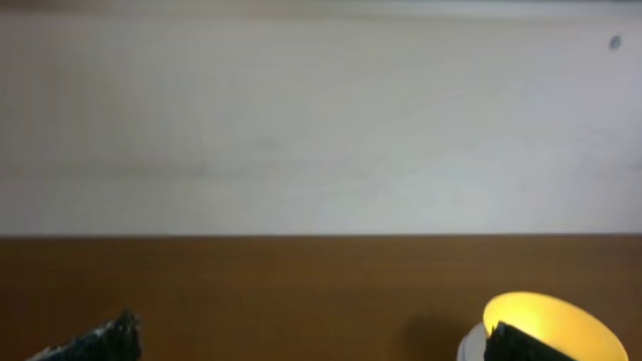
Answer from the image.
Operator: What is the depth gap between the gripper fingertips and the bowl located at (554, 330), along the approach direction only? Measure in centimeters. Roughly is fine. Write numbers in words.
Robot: Twenty-three centimetres
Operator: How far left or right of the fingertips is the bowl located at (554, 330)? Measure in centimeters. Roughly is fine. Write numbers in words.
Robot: Twenty-five centimetres to the right
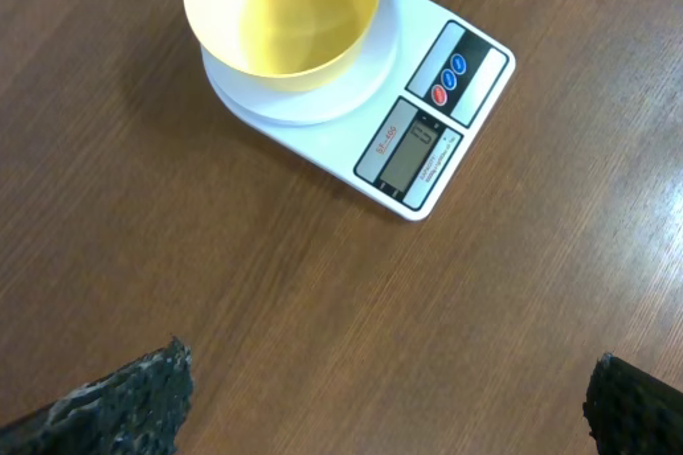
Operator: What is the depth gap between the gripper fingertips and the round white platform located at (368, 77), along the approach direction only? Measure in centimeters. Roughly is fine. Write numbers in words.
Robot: Twenty-five centimetres
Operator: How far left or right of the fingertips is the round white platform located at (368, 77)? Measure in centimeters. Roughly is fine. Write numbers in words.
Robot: Two centimetres to the left
